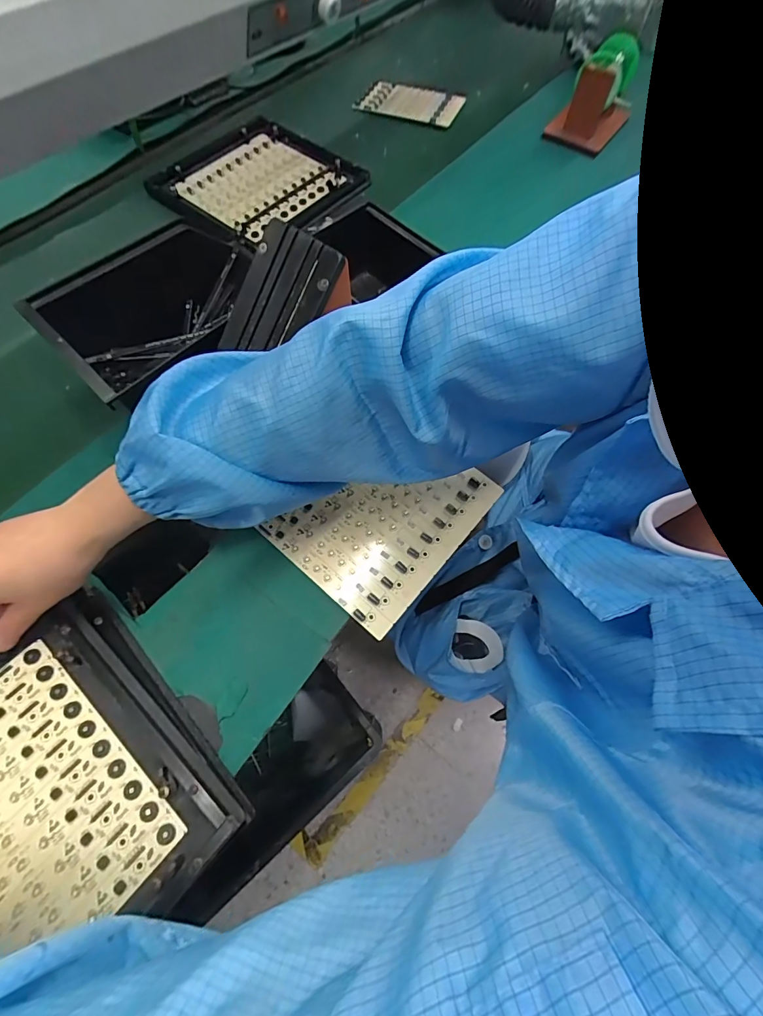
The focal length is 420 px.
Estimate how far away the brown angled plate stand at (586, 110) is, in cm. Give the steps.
Edge pixels: (614, 66), (564, 146)
True size ≈ 15.1 cm
Apparent size = sqrt((614 - 564)^2 + (146 - 66)^2) = 94 px
Depth = focal length * true size / apparent size = 420 * 15.1 / 94 = 67.5 cm
